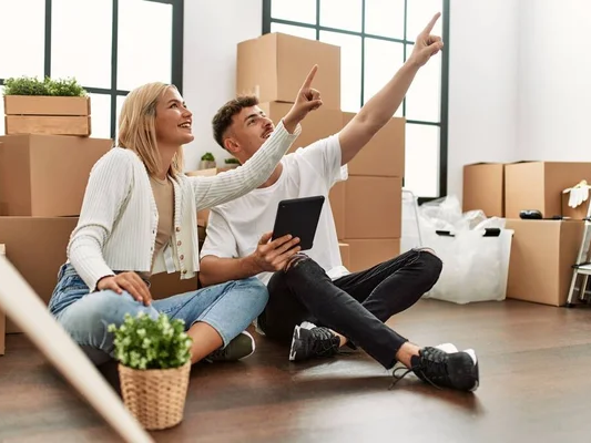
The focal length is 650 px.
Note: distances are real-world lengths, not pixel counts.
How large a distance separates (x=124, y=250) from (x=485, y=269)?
2346 mm

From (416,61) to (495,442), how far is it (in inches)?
50.4

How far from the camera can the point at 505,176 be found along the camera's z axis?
13.5 feet

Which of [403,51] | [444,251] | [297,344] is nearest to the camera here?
[297,344]

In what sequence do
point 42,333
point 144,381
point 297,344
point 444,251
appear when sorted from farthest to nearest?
1. point 444,251
2. point 297,344
3. point 144,381
4. point 42,333

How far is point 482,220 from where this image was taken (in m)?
3.83

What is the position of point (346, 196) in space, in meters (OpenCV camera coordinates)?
(0.27, -0.13, 3.45)

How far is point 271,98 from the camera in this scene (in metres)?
3.25

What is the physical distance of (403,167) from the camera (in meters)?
3.66

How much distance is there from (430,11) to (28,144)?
10.1 feet

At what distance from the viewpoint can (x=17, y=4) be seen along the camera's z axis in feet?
10.1

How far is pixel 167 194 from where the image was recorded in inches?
77.7

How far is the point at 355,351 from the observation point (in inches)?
85.4

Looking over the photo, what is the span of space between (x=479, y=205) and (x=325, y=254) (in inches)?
91.8

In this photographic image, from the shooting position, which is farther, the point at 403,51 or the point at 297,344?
the point at 403,51

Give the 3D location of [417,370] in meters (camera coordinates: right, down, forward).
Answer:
(0.33, 0.40, 1.74)

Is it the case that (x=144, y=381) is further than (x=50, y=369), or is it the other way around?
(x=50, y=369)

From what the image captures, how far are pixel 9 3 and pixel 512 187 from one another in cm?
295

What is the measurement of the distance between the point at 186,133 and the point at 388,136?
1848 mm

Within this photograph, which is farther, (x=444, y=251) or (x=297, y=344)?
(x=444, y=251)

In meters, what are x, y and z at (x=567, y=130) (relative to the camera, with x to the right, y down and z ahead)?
(1.73, -0.58, 4.16)

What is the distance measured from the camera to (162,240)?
1.95 m

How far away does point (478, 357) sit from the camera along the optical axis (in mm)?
2153
